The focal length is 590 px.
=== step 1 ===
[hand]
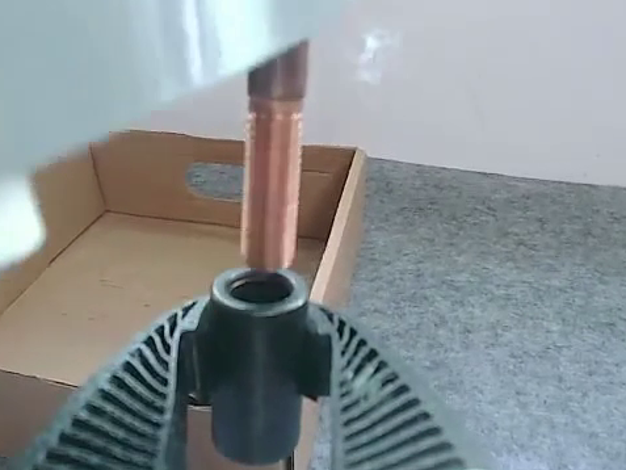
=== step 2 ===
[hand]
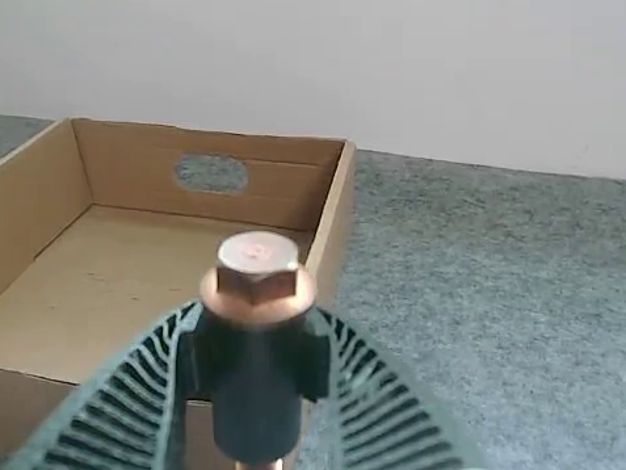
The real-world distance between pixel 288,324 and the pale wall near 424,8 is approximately 33.8 cm.
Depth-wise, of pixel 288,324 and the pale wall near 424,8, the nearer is pixel 288,324.
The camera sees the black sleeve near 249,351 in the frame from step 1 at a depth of 10.4 cm.
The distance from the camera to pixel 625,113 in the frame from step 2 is 39.5 cm.
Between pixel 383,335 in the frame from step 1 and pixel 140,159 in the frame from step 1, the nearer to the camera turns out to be pixel 383,335 in the frame from step 1.
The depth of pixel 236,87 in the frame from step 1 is 46.0 cm.
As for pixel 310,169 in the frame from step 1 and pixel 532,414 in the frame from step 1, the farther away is pixel 310,169 in the frame from step 1.
